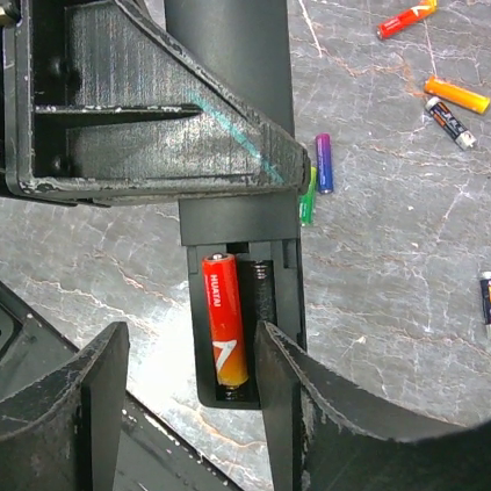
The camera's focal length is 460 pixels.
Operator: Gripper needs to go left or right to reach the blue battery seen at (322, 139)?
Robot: right
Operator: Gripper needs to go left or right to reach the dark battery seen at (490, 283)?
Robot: right
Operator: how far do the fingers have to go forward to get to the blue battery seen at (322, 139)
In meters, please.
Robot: around 0.201 m
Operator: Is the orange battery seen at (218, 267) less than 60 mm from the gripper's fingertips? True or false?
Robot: true
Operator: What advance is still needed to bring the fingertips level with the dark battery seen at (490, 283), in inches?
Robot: around 3.6 in
